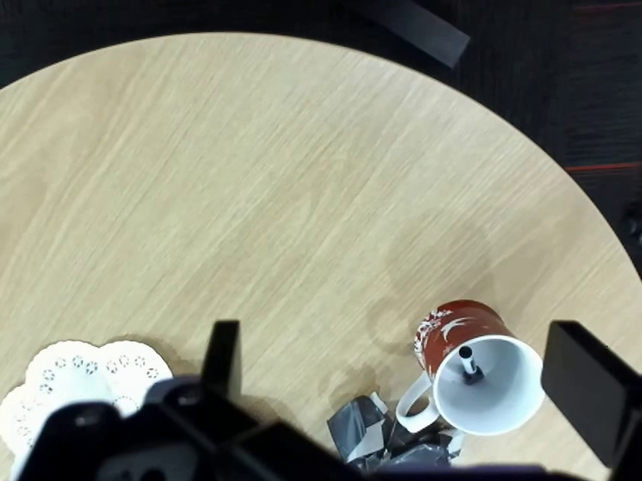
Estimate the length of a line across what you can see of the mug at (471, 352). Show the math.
Actual size ≈ 12.2 cm
Edge pixels: (468, 433), (474, 301)
Apparent size = √((474 − 468)² + (433 − 301)²) = 132 px
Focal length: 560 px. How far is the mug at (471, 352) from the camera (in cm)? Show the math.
Distance from the camera = focal length × actual size / apparent size = 560 × 12.2 / 132 = 51.8 cm
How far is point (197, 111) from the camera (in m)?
0.50
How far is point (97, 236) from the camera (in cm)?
53.2
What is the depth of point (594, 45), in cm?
114.4
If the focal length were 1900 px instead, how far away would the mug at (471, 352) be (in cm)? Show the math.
Distance from the camera = focal length × actual size / apparent size = 1900 × 12.2 / 132 = 175.6 cm
